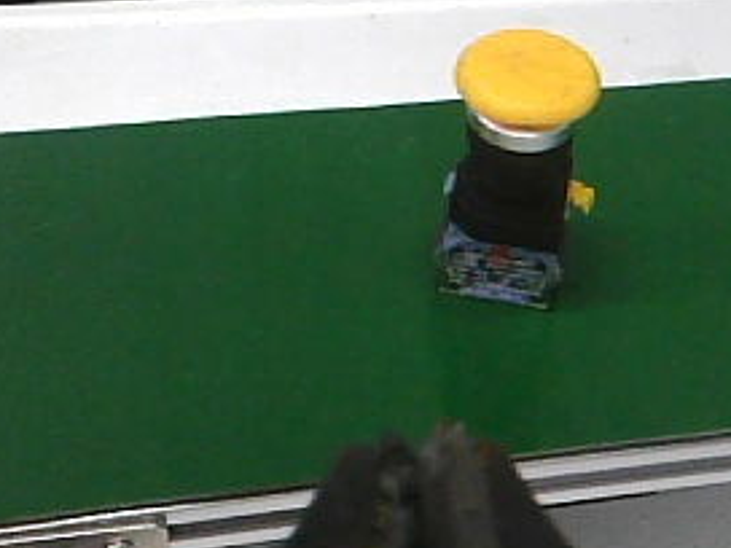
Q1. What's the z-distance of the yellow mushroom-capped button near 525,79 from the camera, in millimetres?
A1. 332

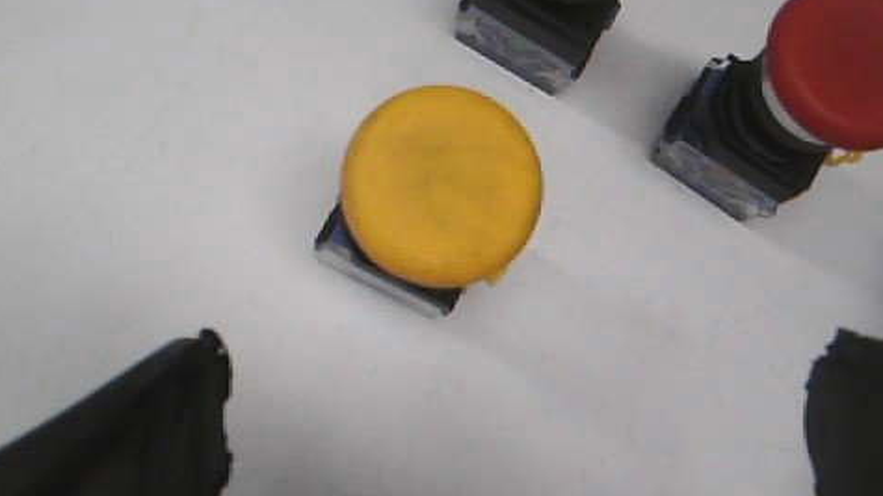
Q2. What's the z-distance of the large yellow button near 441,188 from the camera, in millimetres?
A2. 168

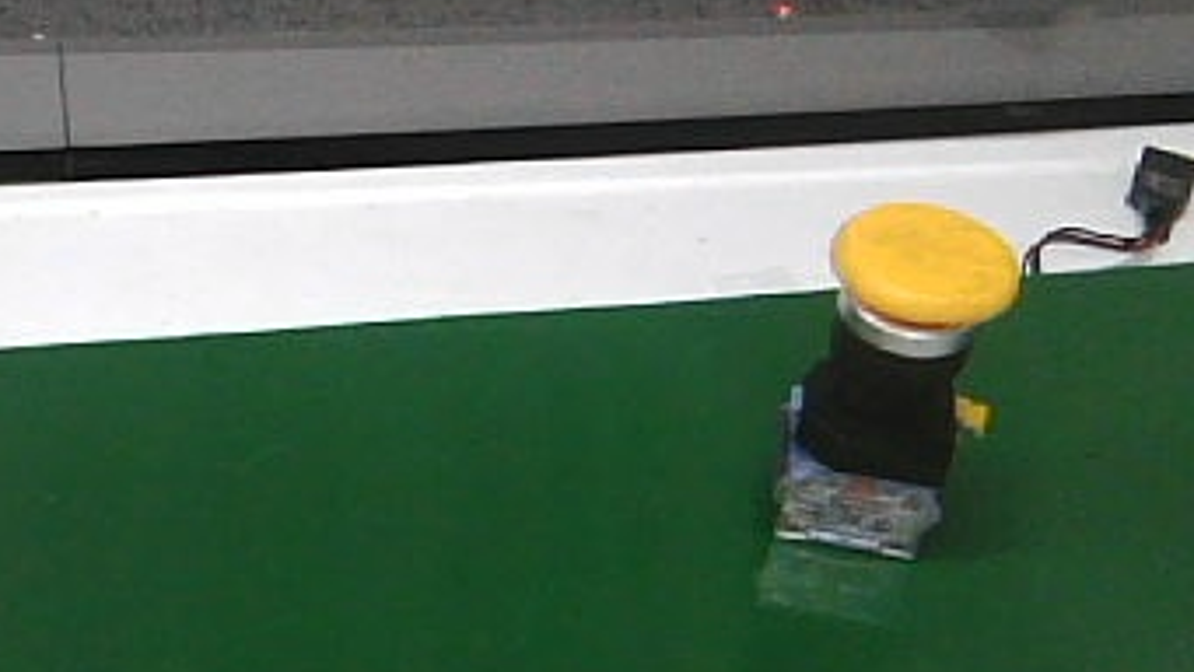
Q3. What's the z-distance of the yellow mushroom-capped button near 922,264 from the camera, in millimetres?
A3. 345

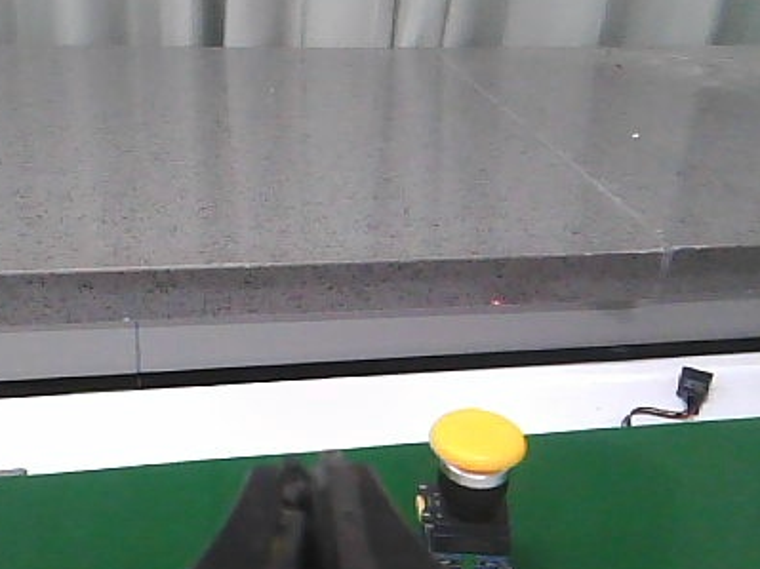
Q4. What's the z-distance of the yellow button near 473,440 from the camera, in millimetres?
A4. 381

